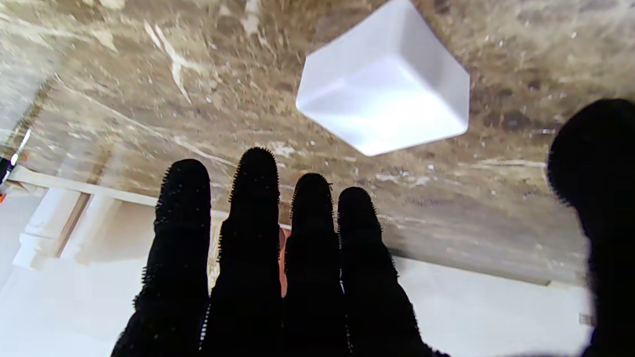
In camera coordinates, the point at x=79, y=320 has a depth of 59.0 centimetres.
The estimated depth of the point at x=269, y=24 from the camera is 13.9 centimetres.
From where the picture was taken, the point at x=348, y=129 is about 15.4 centimetres away.
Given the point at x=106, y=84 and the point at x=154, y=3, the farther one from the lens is the point at x=106, y=84.
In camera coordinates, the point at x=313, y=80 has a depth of 14.1 centimetres.
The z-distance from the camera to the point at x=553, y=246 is 36.2 centimetres.
